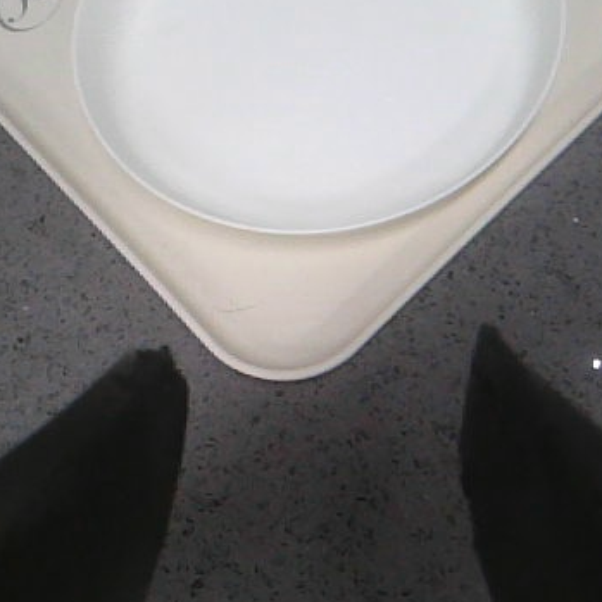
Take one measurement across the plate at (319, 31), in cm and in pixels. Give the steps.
True size ≈ 18.5 cm
Opposite edges: (73, 37), (563, 37)
Size in pixels = 563 - 73 = 490 px
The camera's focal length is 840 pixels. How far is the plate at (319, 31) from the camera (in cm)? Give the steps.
Distance = focal length · true size / size in pixels = 840 · 18.5 / 490 = 31.7 cm
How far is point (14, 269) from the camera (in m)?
0.309
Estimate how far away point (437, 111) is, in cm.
31.5
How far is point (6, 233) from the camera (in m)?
0.316
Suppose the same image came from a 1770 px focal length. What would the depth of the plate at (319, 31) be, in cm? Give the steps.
Distance = focal length · true size / size in pixels = 1770 · 18.5 / 490 = 66.8 cm
